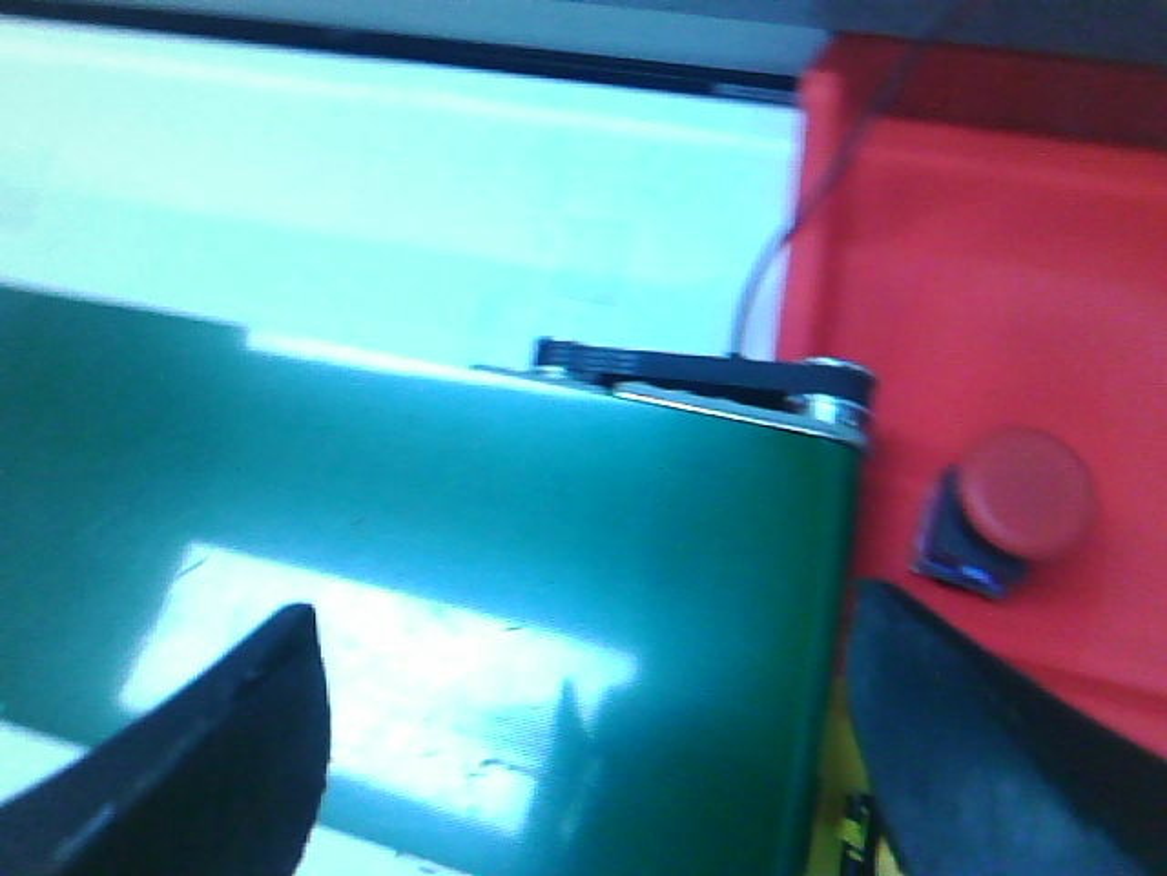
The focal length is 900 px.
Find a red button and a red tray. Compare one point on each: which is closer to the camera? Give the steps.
Red button: at (1023, 484), depth ≈ 26.4 cm
Red tray: at (981, 263), depth ≈ 36.8 cm
Comparison: 26.4 < 36.8
Closer: red button
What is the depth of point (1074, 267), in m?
0.36
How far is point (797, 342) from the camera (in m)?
0.33
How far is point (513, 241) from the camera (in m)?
0.40
